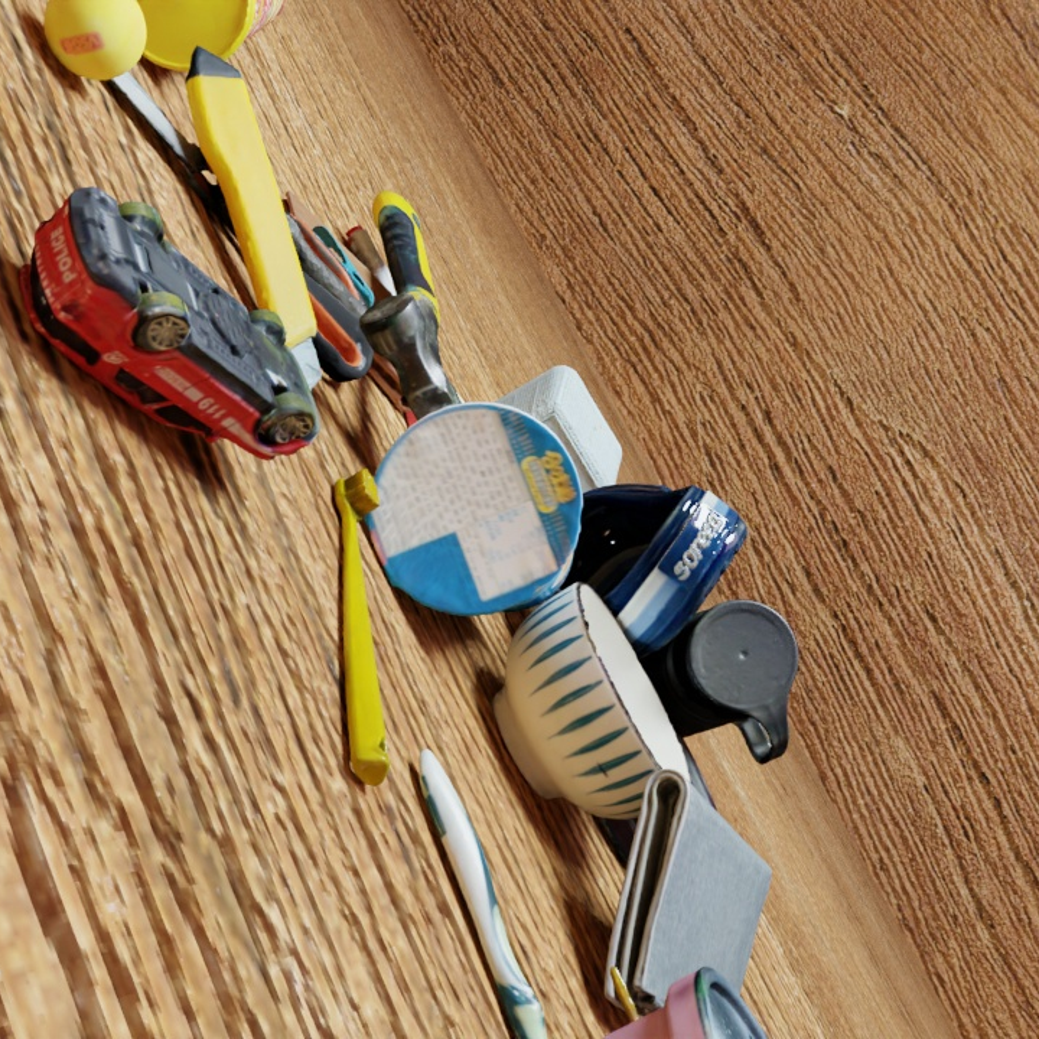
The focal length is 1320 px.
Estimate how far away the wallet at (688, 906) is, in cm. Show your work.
Edge pixels: (687, 779), (631, 1014)
Actual span across the view ≈ 11.1 cm
Span in the image = √((687 − 631)² + (1014 − 779)²) = 242 px
Depth = focal length × actual span ÷ span in the image = 1320 × 11.1 ÷ 242 = 60.5 cm
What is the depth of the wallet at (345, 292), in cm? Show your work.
Edge pixels: (285, 197), (404, 413)
Actual span across the view ≈ 14.6 cm
Span in the image = √((404 − 285)² + (413 − 197)²) = 247 px
Depth = focal length × actual span ÷ span in the image = 1320 × 14.6 ÷ 247 = 78.0 cm
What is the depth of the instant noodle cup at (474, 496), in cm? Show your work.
Edge pixels: (366, 517), (581, 517)
Actual span across the view ≈ 10.5 cm
Span in the image = 581 − 366 = 215 px
Depth = focal length × actual span ÷ span in the image = 1320 × 10.5 ÷ 215 = 64.5 cm
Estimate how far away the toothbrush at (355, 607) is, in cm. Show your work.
Edge pixels: (357, 471), (369, 786)
Actual span across the view ≈ 12.3 cm
Span in the image = √((369 − 357)² + (786 − 471)²) = 315 px
Depth = focal length × actual span ÷ span in the image = 1320 × 12.3 ÷ 315 = 51.5 cm
